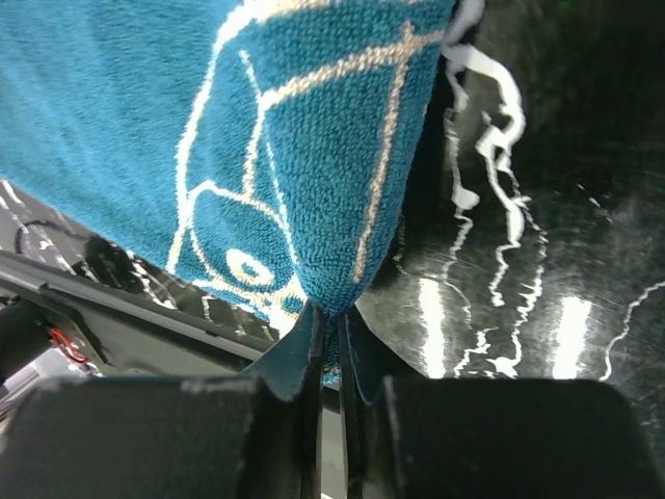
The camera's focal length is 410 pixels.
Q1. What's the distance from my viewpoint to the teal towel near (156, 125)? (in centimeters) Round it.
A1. Approximately 15 cm.

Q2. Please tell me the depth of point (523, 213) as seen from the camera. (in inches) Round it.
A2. Approximately 4 in.

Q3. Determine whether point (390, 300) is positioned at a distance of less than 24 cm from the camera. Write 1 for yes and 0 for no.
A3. 1

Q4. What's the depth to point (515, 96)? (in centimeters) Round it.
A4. Approximately 10 cm.

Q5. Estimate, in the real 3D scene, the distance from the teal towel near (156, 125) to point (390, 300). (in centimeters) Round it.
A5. Approximately 11 cm.

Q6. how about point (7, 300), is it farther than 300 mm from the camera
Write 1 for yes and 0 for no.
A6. 1

